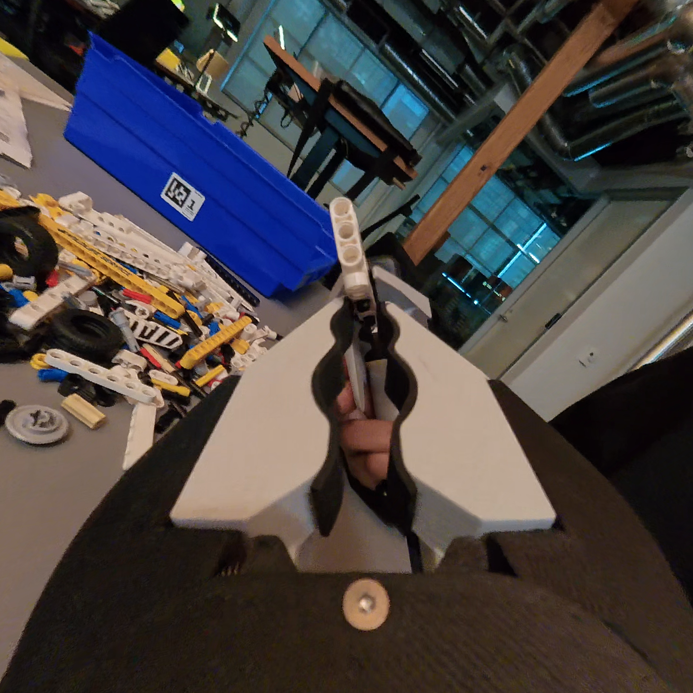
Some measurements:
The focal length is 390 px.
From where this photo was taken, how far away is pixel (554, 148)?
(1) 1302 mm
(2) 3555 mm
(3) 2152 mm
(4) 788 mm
2
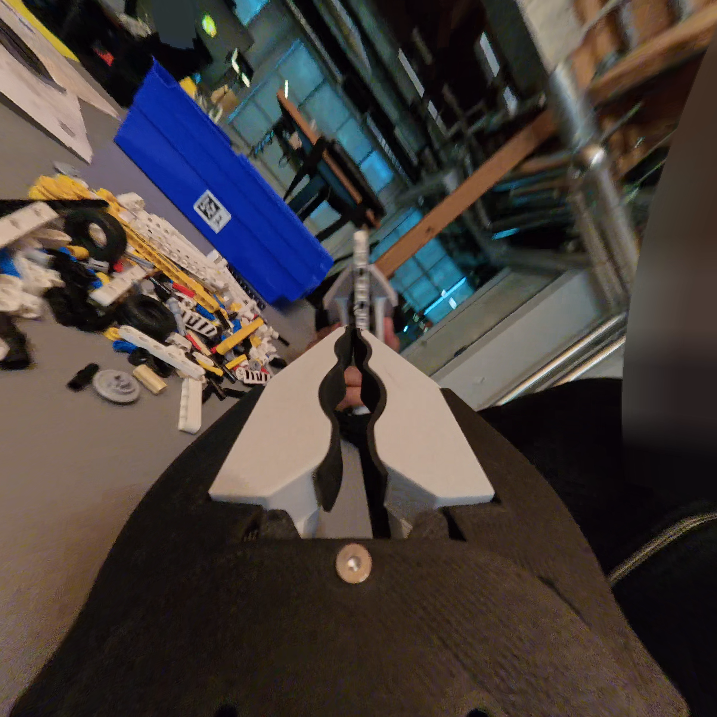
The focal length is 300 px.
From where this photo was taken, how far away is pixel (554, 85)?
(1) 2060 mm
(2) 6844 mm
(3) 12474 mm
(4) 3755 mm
1
